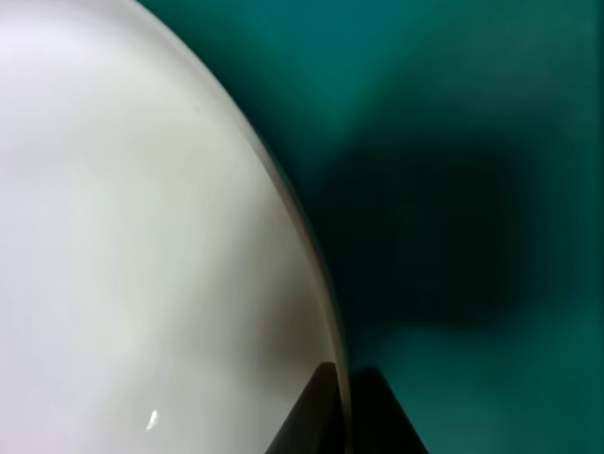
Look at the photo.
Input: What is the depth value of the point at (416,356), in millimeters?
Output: 115 mm
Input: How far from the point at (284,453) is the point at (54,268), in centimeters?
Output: 9.6 cm
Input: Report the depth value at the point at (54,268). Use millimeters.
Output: 132 mm
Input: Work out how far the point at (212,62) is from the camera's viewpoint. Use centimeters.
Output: 12.1 cm
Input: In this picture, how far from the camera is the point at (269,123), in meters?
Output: 0.118 m
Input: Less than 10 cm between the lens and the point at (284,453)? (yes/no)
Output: yes
